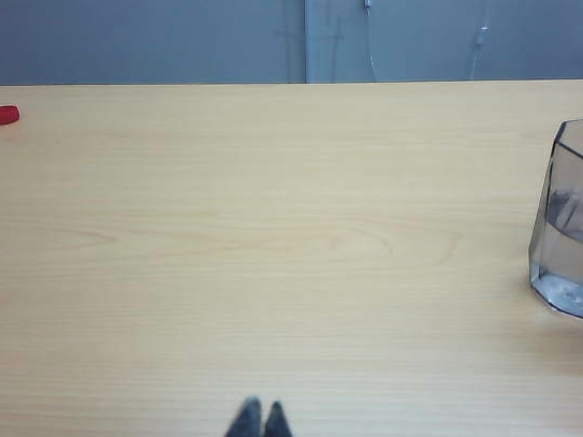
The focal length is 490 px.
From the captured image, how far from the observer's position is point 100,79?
6.268 feet

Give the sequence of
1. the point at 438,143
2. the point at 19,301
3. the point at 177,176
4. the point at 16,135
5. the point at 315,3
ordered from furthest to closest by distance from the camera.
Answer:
the point at 315,3 > the point at 16,135 > the point at 438,143 > the point at 177,176 > the point at 19,301

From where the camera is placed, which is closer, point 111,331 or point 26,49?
point 111,331

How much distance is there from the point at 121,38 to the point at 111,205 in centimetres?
159.8

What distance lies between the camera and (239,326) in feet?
1.000

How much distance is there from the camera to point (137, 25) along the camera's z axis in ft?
5.904

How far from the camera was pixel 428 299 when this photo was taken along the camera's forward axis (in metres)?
0.316

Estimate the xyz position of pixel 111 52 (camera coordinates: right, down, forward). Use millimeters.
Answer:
(-666, -616, 1851)

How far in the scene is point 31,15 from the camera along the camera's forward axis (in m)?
1.796

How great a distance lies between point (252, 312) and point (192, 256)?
80 mm

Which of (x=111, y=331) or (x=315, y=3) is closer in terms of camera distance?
(x=111, y=331)

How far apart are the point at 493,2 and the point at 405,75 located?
1.239 feet

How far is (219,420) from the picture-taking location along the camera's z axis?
25.1 centimetres

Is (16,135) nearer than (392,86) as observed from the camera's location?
Yes

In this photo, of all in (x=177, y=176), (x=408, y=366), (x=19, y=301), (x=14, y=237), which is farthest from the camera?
(x=177, y=176)

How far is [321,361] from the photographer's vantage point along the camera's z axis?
0.279 metres

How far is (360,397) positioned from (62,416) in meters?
0.155

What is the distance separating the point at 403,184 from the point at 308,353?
21.7cm

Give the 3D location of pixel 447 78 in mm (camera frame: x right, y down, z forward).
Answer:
(592, -531, 1843)

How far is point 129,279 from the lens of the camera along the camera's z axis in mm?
349

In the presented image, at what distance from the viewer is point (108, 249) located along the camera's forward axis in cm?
38.1

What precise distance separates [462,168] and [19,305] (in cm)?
38.6

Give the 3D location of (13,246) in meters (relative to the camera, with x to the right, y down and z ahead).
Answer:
(-0.215, 0.022, 0.390)
